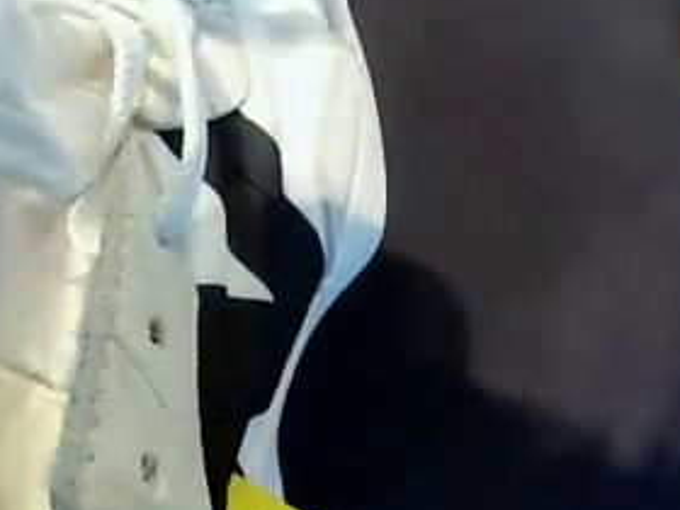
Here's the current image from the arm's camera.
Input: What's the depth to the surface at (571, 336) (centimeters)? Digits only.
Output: 18.6
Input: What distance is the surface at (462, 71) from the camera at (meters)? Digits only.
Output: 0.196
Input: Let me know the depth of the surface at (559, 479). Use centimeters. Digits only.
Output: 17.8
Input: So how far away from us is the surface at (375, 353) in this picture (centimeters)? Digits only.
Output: 17.9
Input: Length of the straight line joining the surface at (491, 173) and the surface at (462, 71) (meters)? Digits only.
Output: 0.043
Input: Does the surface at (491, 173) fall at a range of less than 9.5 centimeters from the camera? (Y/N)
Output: N.
